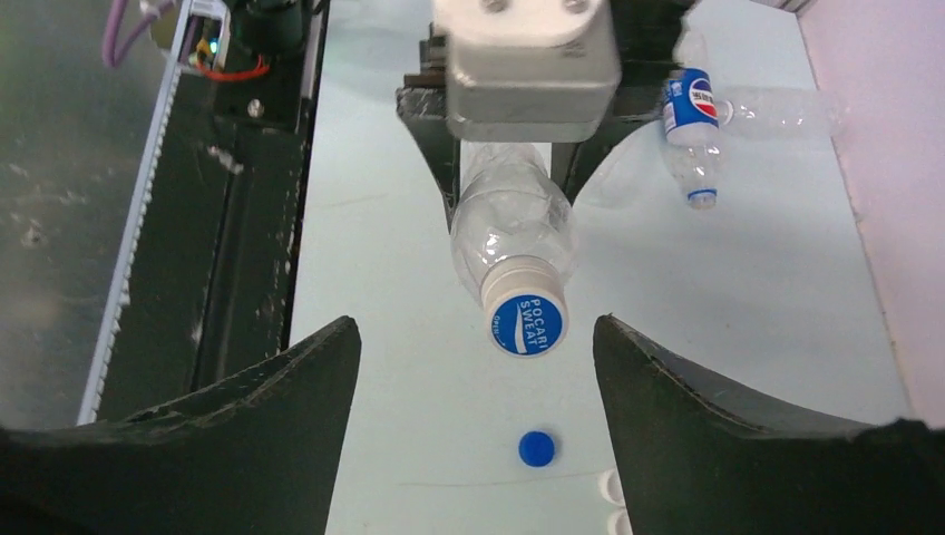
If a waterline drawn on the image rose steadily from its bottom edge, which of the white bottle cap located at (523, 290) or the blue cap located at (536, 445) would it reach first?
the blue cap
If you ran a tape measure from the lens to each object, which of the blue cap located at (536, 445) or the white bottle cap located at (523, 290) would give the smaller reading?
the white bottle cap
